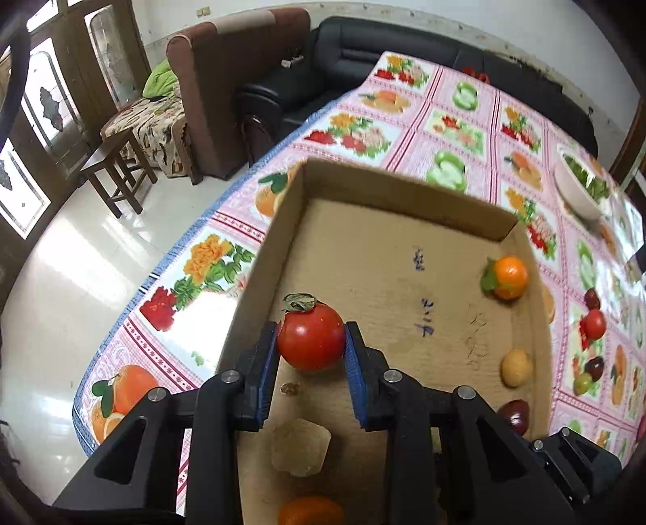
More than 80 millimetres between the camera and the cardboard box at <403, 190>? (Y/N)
Y.
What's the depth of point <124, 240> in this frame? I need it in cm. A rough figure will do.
123 centimetres.
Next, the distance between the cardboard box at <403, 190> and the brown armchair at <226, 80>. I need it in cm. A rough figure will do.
120 centimetres.
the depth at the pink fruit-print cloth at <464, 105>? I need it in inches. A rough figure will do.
12 inches.
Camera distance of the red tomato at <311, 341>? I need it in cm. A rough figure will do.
10 centimetres.
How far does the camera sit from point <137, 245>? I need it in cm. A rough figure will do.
121 centimetres.
